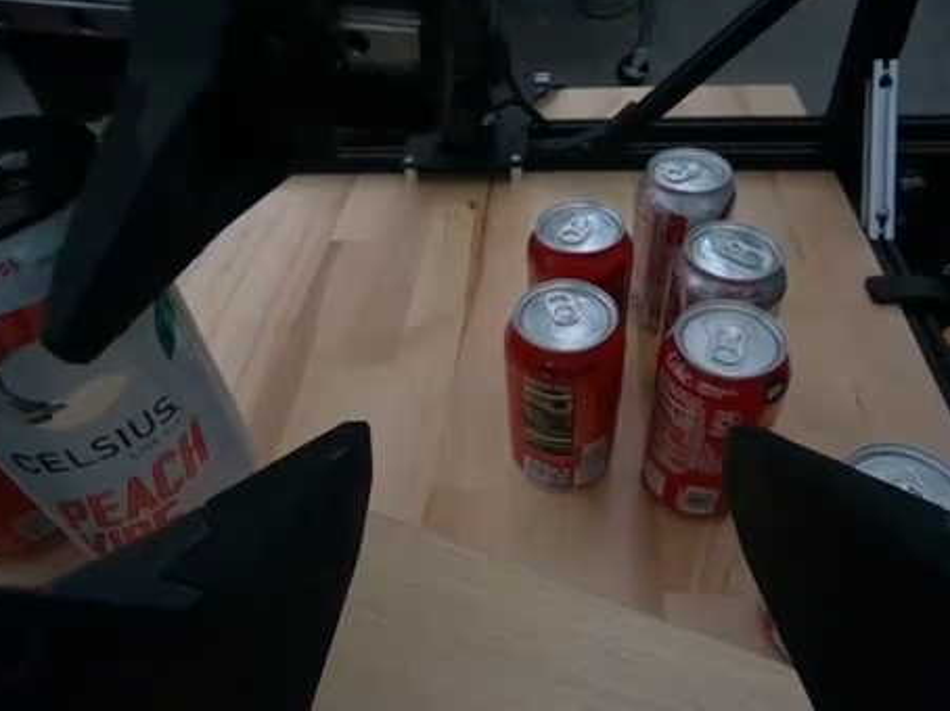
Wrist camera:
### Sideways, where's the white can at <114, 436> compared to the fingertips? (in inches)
Left: 3.9in.

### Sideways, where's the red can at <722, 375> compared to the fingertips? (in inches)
Right: 3.9in.

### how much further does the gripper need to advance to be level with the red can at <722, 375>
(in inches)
7.8in.

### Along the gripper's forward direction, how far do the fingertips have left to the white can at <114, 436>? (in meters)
0.044m.

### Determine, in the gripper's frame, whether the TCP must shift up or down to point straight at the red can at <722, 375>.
Down.

